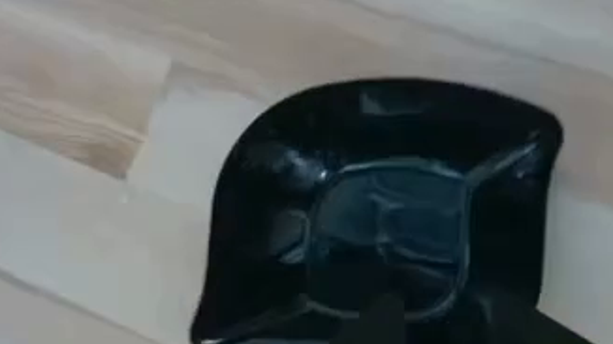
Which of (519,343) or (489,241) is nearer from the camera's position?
(519,343)

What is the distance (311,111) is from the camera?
0.16m

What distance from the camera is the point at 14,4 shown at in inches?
9.38

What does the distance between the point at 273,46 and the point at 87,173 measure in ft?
0.25

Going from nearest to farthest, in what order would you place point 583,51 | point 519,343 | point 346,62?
point 519,343
point 583,51
point 346,62

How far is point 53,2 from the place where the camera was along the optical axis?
233mm

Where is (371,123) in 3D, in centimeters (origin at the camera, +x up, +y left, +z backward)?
(1.2, -1.7, -15.8)

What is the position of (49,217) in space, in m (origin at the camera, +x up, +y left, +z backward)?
(-0.016, 0.086, -0.220)

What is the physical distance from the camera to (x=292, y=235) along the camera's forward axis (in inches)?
6.37

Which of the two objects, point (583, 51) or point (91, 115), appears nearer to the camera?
point (583, 51)

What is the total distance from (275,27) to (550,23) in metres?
0.09

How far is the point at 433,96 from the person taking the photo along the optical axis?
0.15 m

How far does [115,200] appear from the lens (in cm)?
21.2

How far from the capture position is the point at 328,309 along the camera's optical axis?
15.4 cm

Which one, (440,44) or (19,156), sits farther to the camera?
(19,156)

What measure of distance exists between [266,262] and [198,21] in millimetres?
92

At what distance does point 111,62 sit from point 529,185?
5.79 inches

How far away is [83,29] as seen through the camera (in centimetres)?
22.7

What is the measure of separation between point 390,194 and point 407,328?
1.32 inches

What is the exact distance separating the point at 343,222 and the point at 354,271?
0.042 feet

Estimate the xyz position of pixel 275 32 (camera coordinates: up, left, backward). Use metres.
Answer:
(0.044, 0.009, -0.204)

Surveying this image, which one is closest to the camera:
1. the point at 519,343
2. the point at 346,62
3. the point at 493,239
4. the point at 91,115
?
the point at 519,343

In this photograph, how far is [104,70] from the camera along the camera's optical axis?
0.728ft
